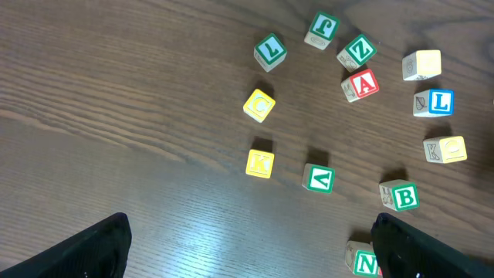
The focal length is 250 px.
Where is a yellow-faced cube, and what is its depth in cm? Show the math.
Pixel: (259, 104)
Opposite edges: (251, 116), (266, 94)
Size in the image = √((266 - 251)² + (116 - 94)²) = 27 px
Real size ≈ 3.2 cm
Distance from the camera = focal length · real size / size in the image = 250 · 3.2 / 27 = 29.6 cm
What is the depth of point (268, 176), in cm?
30.3
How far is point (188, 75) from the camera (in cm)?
33.5
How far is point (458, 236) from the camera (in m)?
0.331
